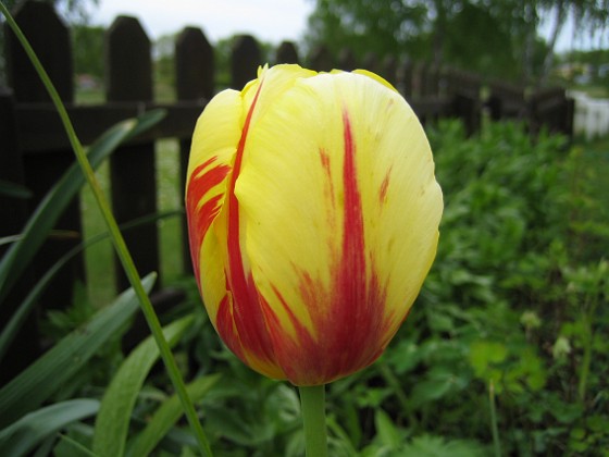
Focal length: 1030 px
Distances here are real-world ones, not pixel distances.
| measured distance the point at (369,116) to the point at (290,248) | 0.03 metres |
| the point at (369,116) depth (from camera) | 0.23 metres |
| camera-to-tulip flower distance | 0.22 metres |
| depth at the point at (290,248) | 0.22 metres |
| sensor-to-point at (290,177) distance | 0.22 metres |
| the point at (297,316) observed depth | 0.22 metres |
